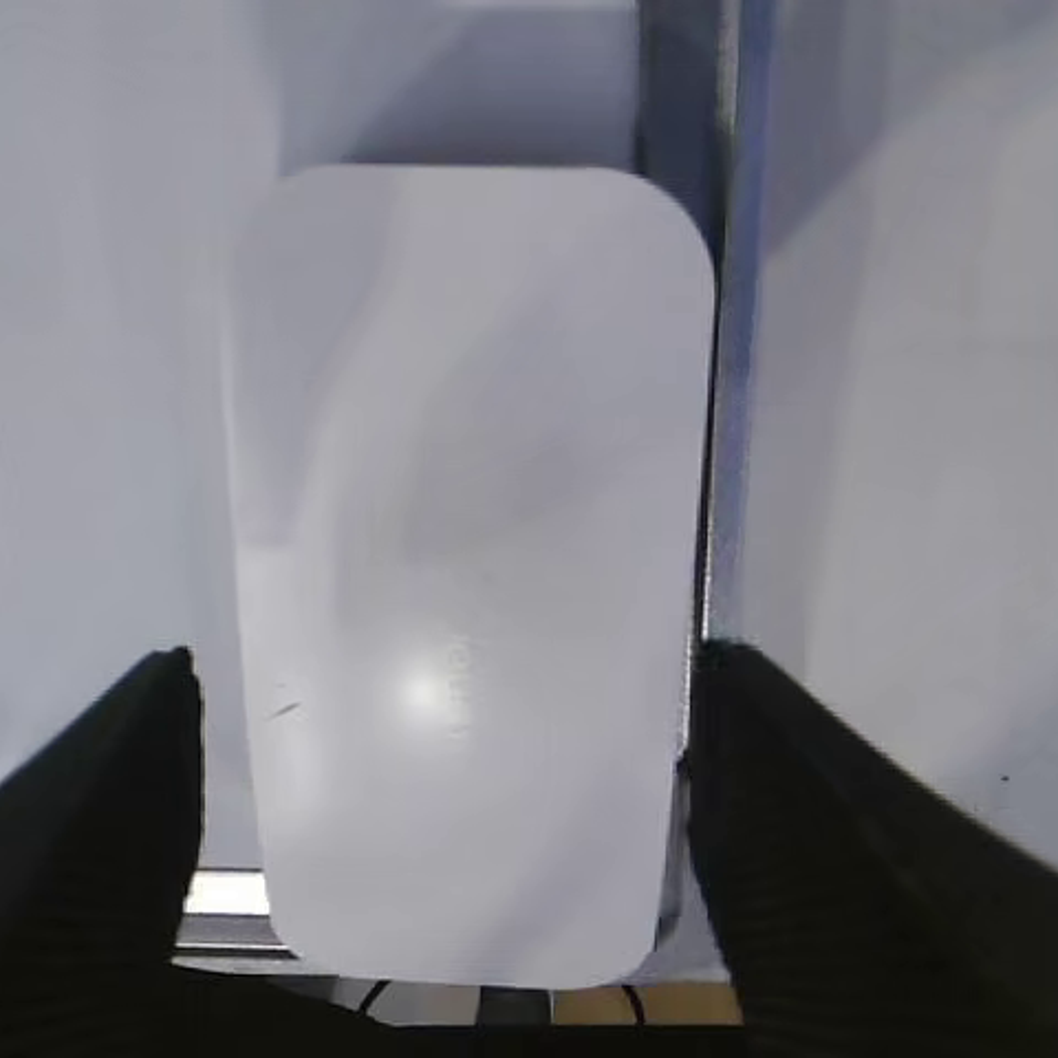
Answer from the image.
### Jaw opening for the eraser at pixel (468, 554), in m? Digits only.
0.065

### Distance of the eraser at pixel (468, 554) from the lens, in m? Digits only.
0.152

